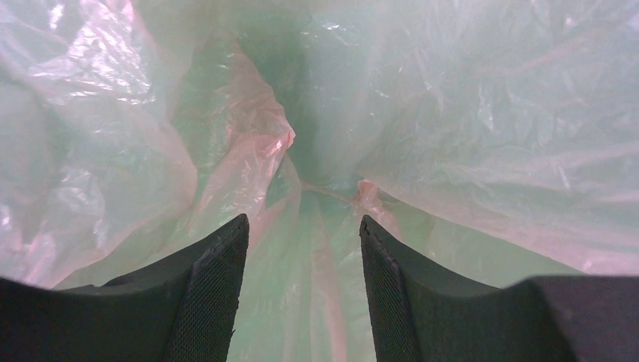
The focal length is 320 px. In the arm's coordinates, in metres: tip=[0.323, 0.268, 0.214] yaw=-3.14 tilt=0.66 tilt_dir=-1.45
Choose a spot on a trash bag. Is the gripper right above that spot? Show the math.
Trash bag: at (433, 115)
Spot straight below the gripper: (325, 168)
Error right in the picture ≈ 0.061 m
Error up in the picture ≈ 0.048 m
Picture right, in the arm's axes = (cos(yaw), sin(yaw)) = (cos(-3.14), sin(-3.14)) = (-1.000, -0.002)
Picture up, in the arm's axes = (-sin(yaw), cos(yaw)) = (0.002, -1.000)
Move = error right · picture right + error up · picture up = 0.061 · (-1.000, -0.002) + 0.048 · (0.002, -1.000) = (-0.061, -0.048) m
Target = tip + move = (0.323, 0.268) + (-0.061, -0.048) = (0.262, 0.220) m
Length of the move = √((-0.061)² + (-0.048)²) = 0.078 m
Lined up (within 0.02 m)? 0.078 ≥ 0.02, so no
